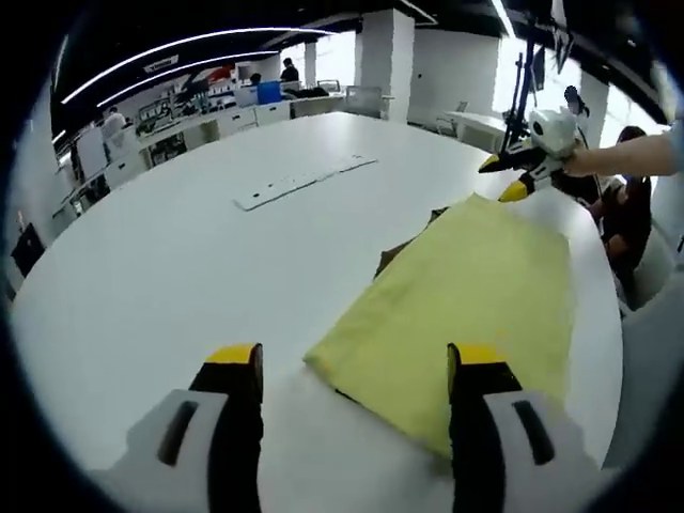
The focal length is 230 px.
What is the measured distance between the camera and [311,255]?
8.87 inches

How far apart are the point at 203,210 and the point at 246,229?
0.11m

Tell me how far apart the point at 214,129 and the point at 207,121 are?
14.3 cm

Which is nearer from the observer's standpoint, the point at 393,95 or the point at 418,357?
the point at 418,357

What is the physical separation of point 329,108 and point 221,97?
4276mm

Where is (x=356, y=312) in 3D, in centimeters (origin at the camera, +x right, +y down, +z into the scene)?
(0.3, 4.9, 17.1)

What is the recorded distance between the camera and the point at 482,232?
0.26m

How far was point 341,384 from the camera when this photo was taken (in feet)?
0.42

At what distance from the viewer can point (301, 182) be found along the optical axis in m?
0.35

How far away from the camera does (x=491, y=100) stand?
3.04 metres

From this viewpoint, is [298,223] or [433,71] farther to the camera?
[433,71]

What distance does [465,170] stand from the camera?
1.457 ft

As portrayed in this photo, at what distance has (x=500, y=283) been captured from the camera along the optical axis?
0.654ft

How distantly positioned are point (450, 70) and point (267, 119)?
3921 mm

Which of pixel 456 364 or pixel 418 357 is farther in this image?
pixel 418 357

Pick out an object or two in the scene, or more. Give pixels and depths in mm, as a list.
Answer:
- white table [160,277]: 187 mm
- pale flat strip [304,180]: 354 mm
- dark brown template [392,257]: 221 mm
- yellow garment [471,289]: 193 mm

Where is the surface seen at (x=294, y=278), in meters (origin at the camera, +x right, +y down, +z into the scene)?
(-0.054, 0.026, 0.203)

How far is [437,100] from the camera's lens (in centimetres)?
374.7
